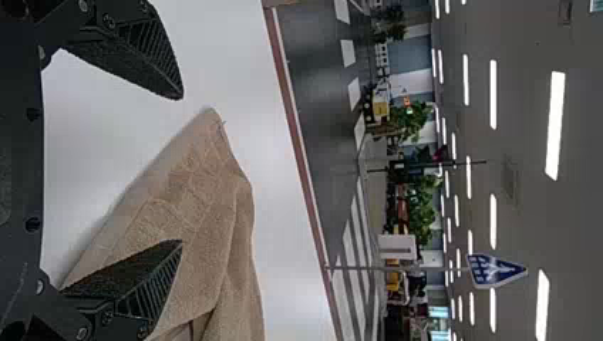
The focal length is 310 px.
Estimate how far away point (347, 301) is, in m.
4.515
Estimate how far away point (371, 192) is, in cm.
775.1
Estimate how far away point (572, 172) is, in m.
3.288
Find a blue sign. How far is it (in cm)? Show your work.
Location: (494, 272)
Endpoints: (470, 272), (518, 264)
Size in the image = sqrt((518 - 470)^2 + (272 - 264)^2) = 49 px
Actual size ≈ 47.5 cm
Distance = focal length * actual size / size in the image = 310 * 47.5 / 49 = 300.5 cm
